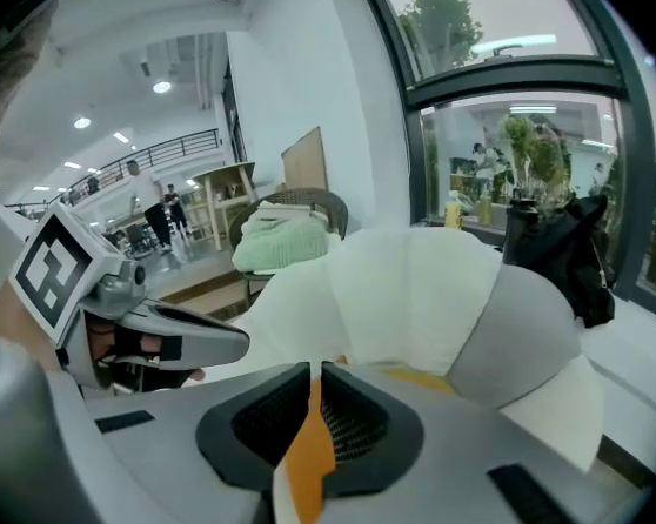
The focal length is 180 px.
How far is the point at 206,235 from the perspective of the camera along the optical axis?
2.64 m

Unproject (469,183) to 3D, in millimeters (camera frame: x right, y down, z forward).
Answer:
(654, -367, 678)

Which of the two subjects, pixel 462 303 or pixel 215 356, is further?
pixel 462 303

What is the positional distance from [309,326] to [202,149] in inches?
272.93

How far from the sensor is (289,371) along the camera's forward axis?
89 mm

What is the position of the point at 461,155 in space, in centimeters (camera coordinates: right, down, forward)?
(61.3, -49.2, 65.6)

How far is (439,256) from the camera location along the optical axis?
400mm

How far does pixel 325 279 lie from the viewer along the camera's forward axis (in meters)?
0.48

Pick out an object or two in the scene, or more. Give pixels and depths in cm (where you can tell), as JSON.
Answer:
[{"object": "white backrest", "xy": [408, 284], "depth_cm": 42.5}, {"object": "orange cushion", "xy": [309, 462]}, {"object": "grey cushion", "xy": [519, 333]}, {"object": "black bag", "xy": [556, 250]}]

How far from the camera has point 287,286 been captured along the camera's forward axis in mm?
468

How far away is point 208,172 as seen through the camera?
1252 mm

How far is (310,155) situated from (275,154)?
658 millimetres

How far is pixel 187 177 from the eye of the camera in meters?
4.55

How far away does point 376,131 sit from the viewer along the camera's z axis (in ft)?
2.05

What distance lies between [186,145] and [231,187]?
5.17 meters

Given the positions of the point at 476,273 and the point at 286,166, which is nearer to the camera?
the point at 476,273

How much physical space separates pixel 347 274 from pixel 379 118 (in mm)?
658

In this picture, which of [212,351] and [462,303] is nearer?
[212,351]
